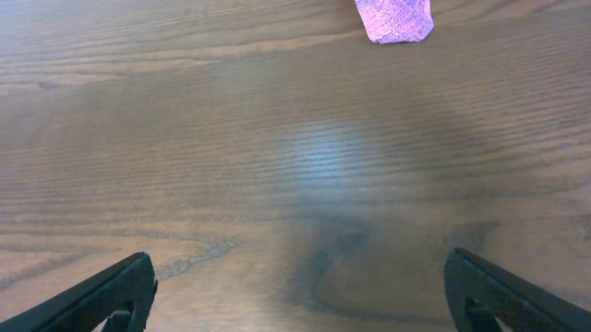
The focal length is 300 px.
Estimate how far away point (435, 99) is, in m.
0.228
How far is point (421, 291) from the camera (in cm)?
16.6
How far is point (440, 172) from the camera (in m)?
0.198
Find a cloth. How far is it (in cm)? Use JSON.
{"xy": [397, 19], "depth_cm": 25.0}
